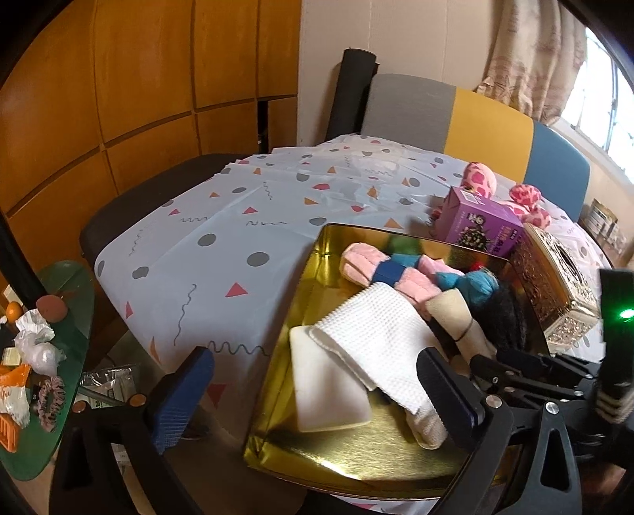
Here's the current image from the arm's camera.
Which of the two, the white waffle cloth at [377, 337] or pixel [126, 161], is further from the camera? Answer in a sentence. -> From the camera's viewpoint, the farther of the white waffle cloth at [377, 337] and pixel [126, 161] is pixel [126, 161].
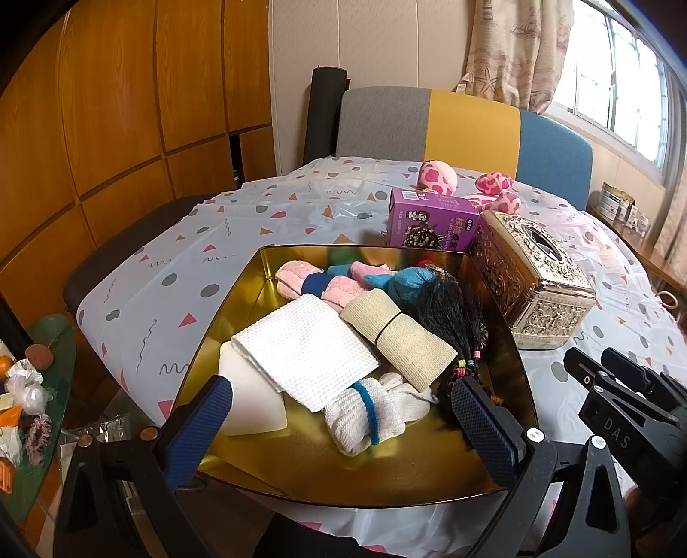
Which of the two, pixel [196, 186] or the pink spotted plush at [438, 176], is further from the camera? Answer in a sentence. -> From the camera's viewpoint, the farther of pixel [196, 186] and the pink spotted plush at [438, 176] is pixel [196, 186].
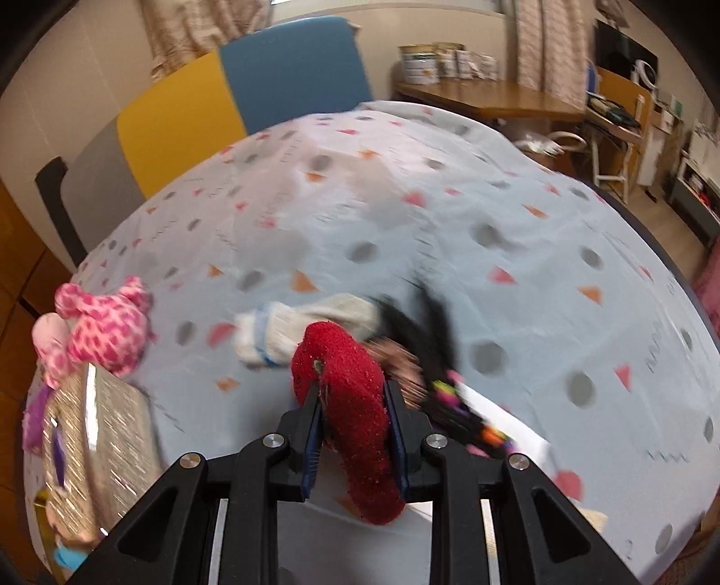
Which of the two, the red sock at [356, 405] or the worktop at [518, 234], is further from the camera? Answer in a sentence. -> From the camera's viewpoint, the farther of the red sock at [356, 405] and the worktop at [518, 234] is the worktop.
